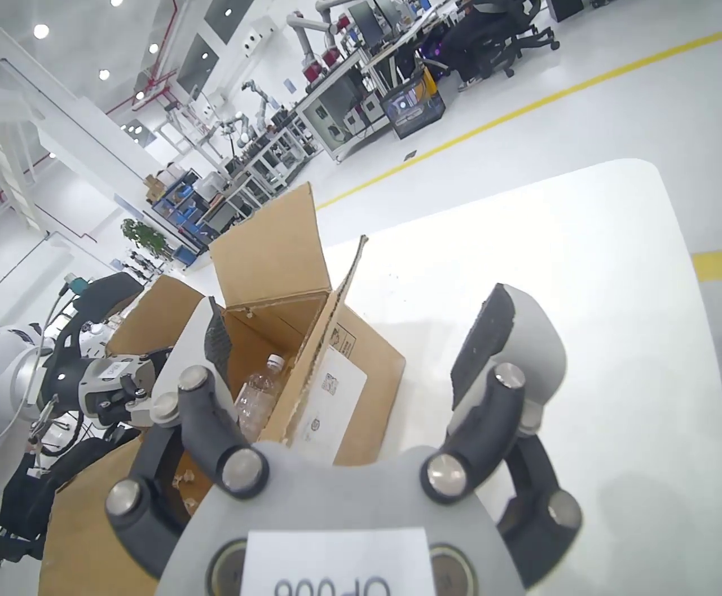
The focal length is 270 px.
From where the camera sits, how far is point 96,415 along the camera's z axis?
9.88 inches

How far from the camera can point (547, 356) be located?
78 mm

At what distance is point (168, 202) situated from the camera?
16.808 feet

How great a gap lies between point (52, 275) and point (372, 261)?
7.596 metres

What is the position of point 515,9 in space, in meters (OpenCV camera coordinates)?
(1.278, -2.137, 1.844)

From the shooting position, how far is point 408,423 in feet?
1.026

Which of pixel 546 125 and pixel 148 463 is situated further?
pixel 546 125

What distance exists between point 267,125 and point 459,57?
376.4cm

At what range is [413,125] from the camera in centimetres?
259.4

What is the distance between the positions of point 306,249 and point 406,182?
6.548ft

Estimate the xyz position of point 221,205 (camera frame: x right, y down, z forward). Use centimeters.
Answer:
(-249.3, -160.9, 523.1)

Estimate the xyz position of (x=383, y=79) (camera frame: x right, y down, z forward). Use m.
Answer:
(0.353, -2.177, 2.738)

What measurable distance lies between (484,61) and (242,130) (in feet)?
13.365

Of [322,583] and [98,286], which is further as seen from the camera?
[98,286]

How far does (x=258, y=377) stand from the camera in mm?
491

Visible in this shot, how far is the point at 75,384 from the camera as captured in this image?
10.11 inches

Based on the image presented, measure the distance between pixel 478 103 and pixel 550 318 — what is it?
2584 millimetres

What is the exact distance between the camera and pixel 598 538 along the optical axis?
16.5 cm

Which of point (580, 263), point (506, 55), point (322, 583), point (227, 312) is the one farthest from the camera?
point (506, 55)

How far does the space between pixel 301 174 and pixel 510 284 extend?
16.872 ft

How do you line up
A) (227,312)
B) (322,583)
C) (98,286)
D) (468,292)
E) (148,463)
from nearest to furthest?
(322,583) < (148,463) < (98,286) < (468,292) < (227,312)

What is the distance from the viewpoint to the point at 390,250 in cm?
56.2

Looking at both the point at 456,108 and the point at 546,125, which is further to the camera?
the point at 456,108
